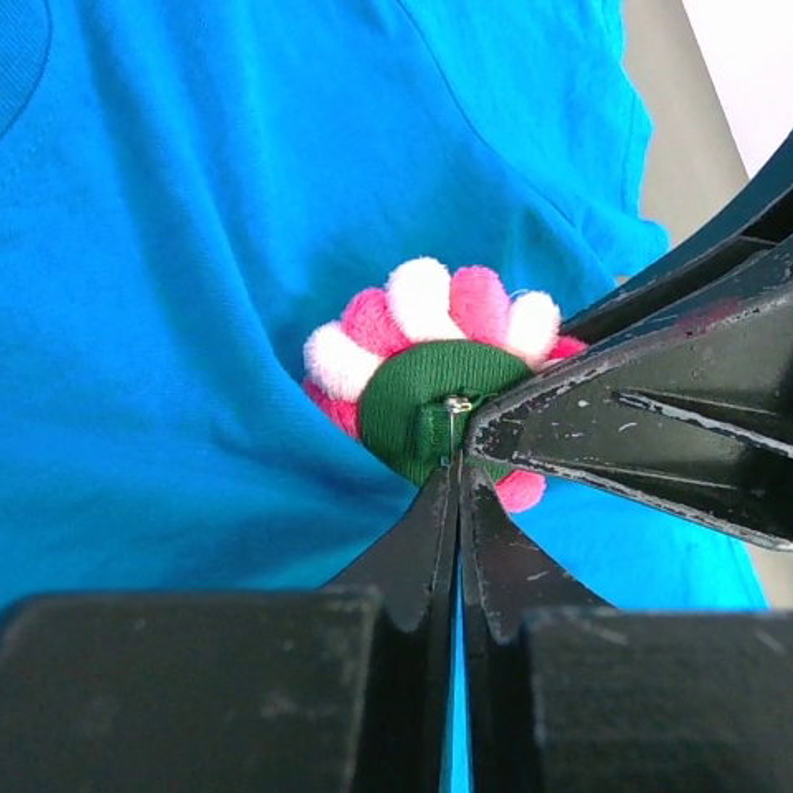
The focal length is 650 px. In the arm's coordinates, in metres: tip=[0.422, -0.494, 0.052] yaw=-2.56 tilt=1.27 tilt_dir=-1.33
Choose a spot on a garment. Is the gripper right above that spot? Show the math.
Garment: at (166, 185)
Where the gripper would land: (388, 488)
Gap right in the picture ≈ -0.065 m
Gap up in the picture ≈ 0.056 m
Picture right, in the arm's axes = (cos(yaw), sin(yaw)) = (cos(-2.56), sin(-2.56)) = (-0.836, -0.549)
Picture up, in the arm's axes = (-sin(yaw), cos(yaw)) = (0.549, -0.836)
Move = gap right · picture right + gap up · picture up = -0.065 · (-0.836, -0.549) + 0.056 · (0.549, -0.836) = (0.085, -0.011) m
New position = tip + move = (0.422, -0.494) + (0.085, -0.011) = (0.507, -0.505) m
Distance to move = √(0.085² + (-0.011)²) = 0.086 m
Lined up (within 0.02 m)? 0.086 ≥ 0.02, so no
